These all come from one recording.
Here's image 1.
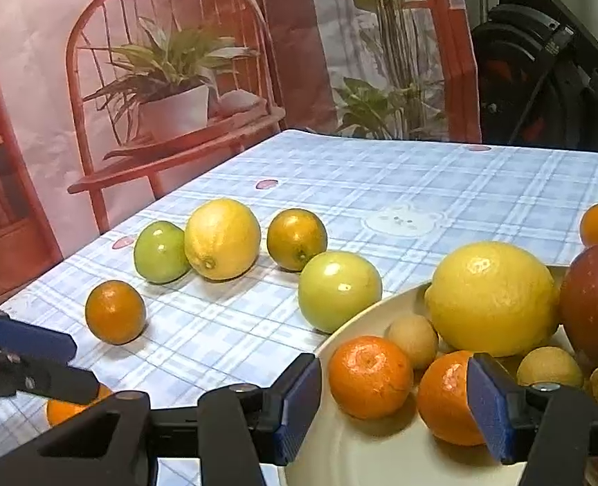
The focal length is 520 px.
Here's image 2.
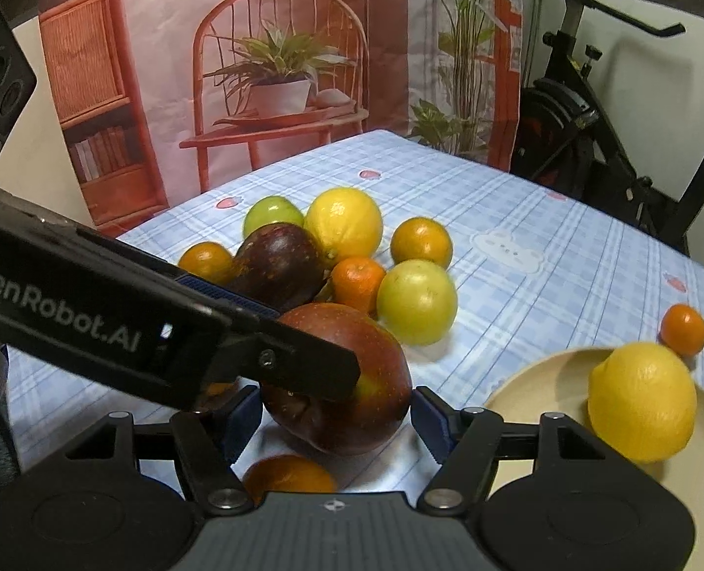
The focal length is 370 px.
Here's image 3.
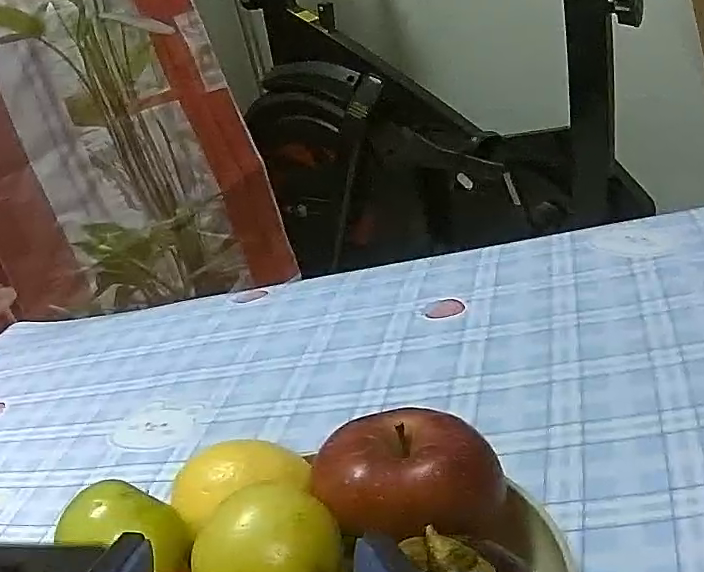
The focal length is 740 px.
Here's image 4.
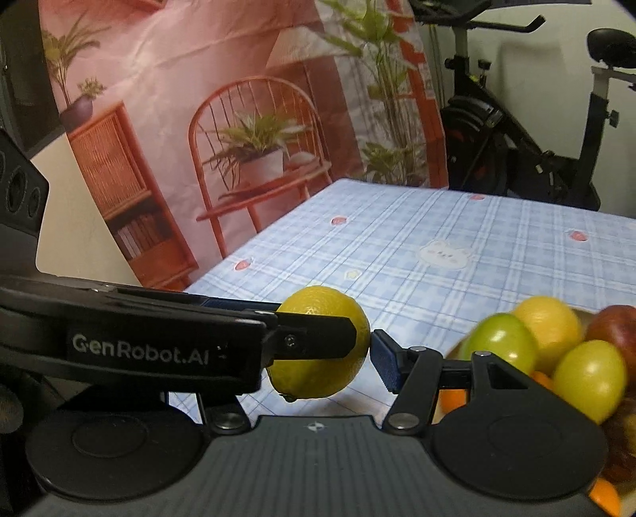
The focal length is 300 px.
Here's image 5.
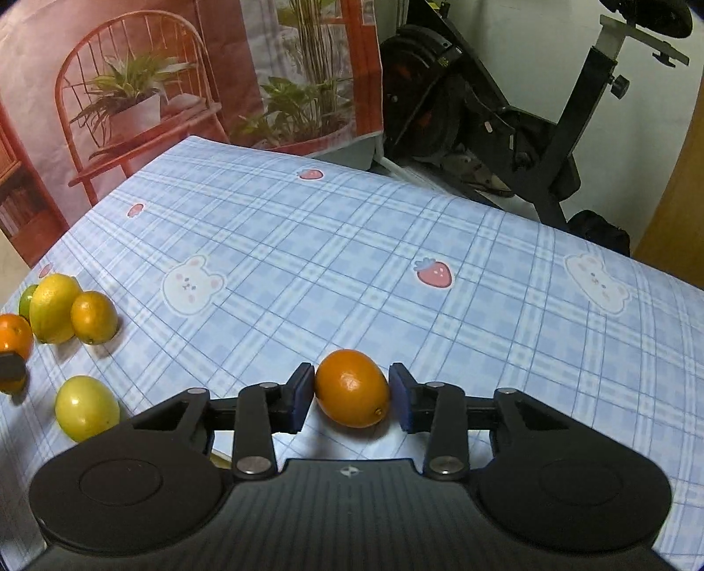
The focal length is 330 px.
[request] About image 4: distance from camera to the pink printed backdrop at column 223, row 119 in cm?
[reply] I'd say 74.2 centimeters.
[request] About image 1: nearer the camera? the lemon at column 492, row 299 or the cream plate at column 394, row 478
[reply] The cream plate is closer to the camera.
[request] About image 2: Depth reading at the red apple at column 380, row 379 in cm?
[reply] Approximately 11.8 centimeters.
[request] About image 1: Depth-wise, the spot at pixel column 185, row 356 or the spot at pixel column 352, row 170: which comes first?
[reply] The spot at pixel column 185, row 356 is nearer.
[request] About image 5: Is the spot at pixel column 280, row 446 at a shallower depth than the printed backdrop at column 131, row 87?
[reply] yes
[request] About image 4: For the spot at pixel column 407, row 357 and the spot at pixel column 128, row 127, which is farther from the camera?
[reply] The farther one is the spot at pixel column 128, row 127.
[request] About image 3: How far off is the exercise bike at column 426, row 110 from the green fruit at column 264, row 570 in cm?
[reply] About 105.6 centimeters apart.
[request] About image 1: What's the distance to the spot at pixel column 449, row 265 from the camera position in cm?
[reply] The depth is 22.5 centimeters.
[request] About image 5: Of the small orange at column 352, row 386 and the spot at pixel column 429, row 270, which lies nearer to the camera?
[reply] That would be the small orange at column 352, row 386.
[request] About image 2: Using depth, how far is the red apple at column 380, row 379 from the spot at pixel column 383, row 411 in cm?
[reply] ~1.1 centimeters
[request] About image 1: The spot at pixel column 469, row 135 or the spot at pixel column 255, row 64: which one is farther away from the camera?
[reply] My answer is the spot at pixel column 469, row 135.
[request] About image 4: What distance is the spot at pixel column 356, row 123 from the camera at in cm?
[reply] Estimated at 89.6 centimeters.
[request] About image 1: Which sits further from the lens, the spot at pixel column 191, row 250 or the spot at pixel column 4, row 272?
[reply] That would be the spot at pixel column 4, row 272.
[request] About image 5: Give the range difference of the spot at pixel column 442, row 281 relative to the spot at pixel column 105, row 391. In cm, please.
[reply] 6.2 centimeters behind.
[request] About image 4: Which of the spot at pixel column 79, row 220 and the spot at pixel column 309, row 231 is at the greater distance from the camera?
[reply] The spot at pixel column 79, row 220, by depth.
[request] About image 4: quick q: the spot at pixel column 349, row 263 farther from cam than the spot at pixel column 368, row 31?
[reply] no
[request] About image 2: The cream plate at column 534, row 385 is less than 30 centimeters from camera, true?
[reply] yes
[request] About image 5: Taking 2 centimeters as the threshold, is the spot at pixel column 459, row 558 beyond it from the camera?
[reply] yes
